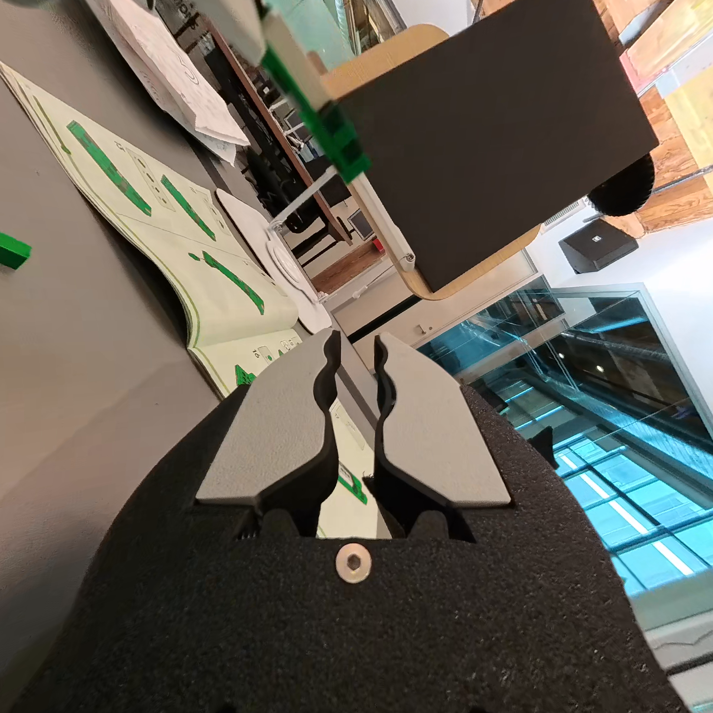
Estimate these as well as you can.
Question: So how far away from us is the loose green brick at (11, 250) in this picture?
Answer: 11.4 centimeters

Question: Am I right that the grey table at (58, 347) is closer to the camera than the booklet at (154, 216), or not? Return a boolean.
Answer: true

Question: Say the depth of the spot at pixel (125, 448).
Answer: 12.0 centimeters

